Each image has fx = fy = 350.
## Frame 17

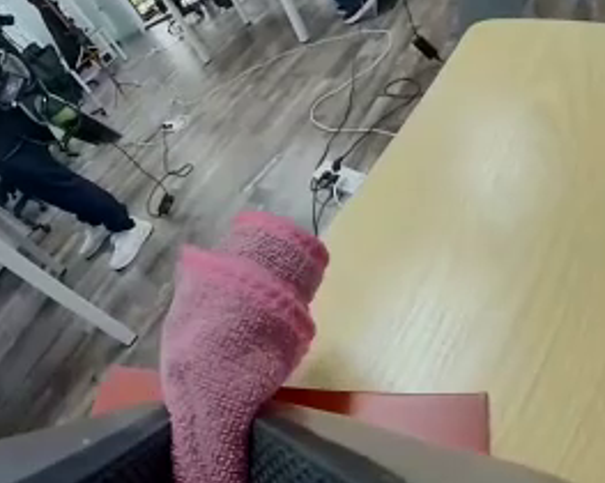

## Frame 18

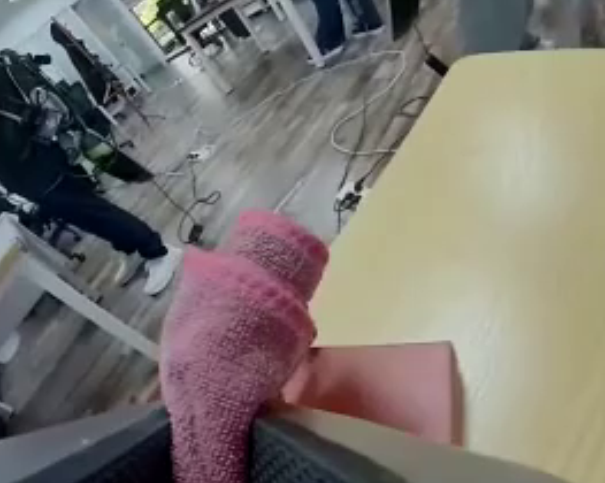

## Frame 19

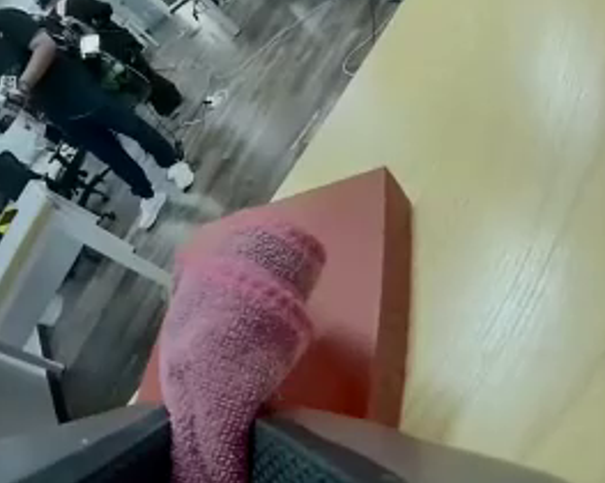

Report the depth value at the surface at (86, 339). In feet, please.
5.9ft.
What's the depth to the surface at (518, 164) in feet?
0.6ft.
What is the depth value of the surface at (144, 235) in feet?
6.5ft.
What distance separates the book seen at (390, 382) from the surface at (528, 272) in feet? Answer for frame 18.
0.3ft.
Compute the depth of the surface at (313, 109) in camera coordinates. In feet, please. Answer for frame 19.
5.2ft.
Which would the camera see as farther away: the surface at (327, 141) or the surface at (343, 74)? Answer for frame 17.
The surface at (343, 74).
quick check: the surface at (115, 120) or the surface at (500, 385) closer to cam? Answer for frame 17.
The surface at (500, 385).
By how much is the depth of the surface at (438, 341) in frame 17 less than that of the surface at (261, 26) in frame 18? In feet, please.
13.1ft.
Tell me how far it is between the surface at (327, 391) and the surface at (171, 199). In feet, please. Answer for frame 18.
6.9ft.
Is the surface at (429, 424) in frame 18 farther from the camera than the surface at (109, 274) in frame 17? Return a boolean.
False
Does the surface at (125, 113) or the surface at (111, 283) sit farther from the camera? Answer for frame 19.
The surface at (111, 283).
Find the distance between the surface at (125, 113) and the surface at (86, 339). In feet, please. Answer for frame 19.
4.5ft.
